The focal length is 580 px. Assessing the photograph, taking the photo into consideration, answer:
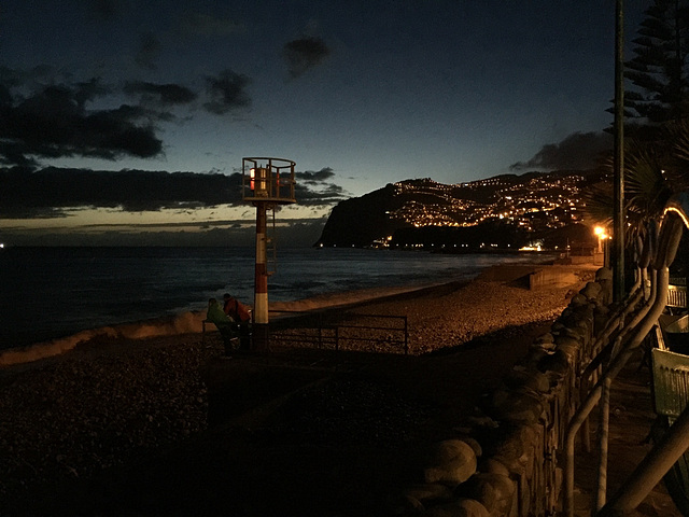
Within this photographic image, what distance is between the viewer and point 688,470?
245 centimetres

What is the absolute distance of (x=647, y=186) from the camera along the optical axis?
261 inches

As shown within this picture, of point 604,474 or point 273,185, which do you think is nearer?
point 604,474

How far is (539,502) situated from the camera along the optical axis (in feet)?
9.21

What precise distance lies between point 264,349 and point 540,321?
7.99 meters

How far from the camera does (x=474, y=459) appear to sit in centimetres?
228

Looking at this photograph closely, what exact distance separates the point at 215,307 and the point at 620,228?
7506 mm

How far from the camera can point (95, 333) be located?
22156 mm

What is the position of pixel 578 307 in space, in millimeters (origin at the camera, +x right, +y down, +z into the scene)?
(2651, 555, 6547)

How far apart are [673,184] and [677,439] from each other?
5027 millimetres

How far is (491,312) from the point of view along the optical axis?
19.9 m

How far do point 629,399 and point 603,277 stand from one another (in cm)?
650

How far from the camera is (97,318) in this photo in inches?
1303

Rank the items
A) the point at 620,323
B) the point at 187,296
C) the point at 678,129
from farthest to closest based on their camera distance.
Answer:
the point at 187,296 > the point at 678,129 > the point at 620,323

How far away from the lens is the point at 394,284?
49.6m

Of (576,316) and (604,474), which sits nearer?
(604,474)

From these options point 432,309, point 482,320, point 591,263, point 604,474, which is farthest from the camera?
point 591,263

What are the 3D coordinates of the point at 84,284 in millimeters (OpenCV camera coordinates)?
(-25542, 2591, 56812)

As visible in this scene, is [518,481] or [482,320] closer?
[518,481]

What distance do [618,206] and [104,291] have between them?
159ft

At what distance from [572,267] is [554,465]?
2771 cm

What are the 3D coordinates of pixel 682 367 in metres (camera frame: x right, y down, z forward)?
(1.71, 0.55, 2.93)

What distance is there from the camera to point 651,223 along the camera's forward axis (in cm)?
430
